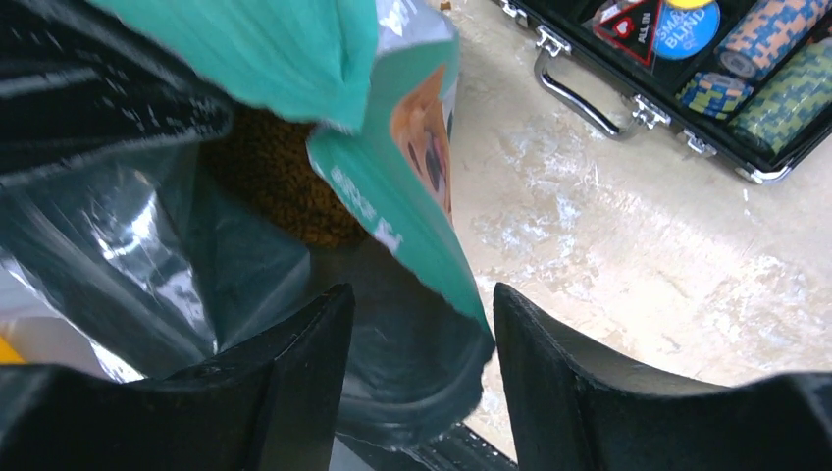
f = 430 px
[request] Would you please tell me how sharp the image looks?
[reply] The image is somewhat soft and blurry, especially in the closest parts.
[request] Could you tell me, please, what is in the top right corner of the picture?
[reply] An open black case of poker chips
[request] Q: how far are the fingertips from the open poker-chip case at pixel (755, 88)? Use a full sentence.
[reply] From the end effector fingertips to the open poker-chip case at pixel (755, 88) it is 328 millimeters.
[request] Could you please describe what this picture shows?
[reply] Two black gripper fingers are holding the edge of an open teal and silver bag with small brown pieces inside, above a pale, mottled surface where an open black case of poker chips also sits.
